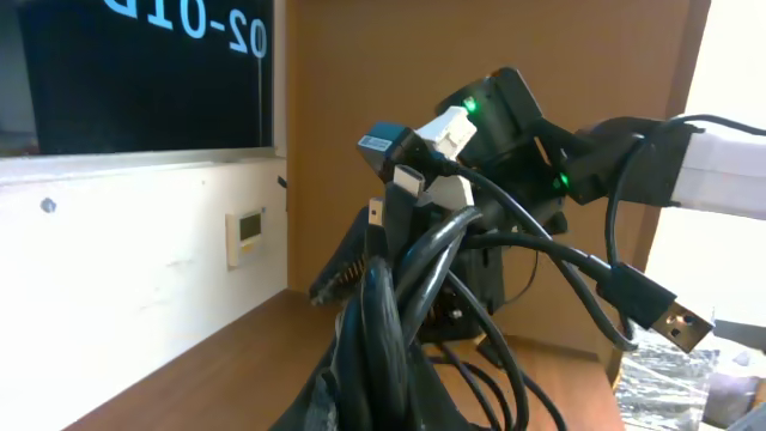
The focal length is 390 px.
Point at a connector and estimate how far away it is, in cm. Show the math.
Location: (628, 291)
Endpoints: (642, 326), (666, 289)
Size in pixels = sqrt((666 - 642)^2 + (326 - 289)^2) = 44 px
True size ≈ 2.3 cm
Depth = focal length * true size / size in pixels = 390 * 2.3 / 44 = 20.4 cm
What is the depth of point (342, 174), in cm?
99.4
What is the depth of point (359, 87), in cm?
92.7
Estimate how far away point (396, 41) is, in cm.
87.0
